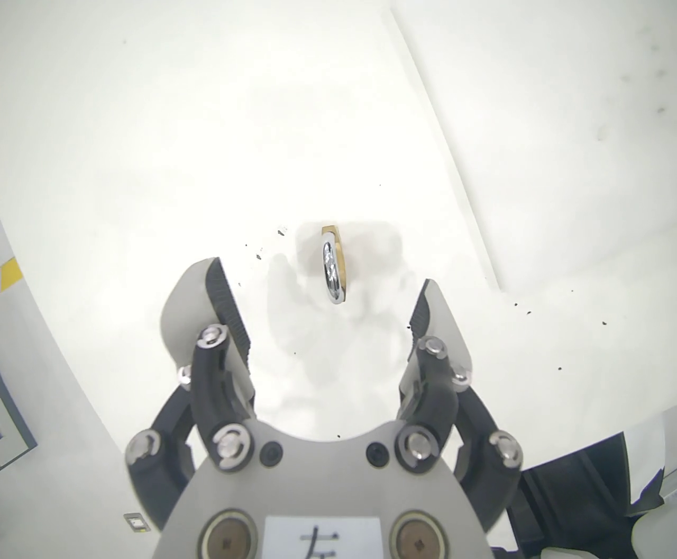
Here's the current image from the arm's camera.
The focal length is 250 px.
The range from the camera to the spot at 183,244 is 19.1 centimeters.
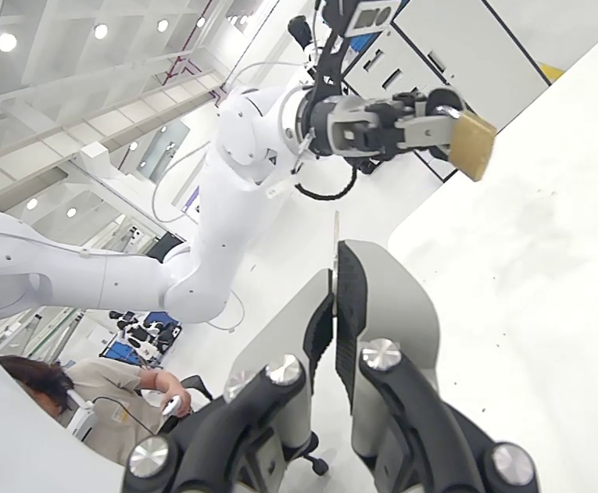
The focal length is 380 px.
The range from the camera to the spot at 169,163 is 557.9 centimeters.
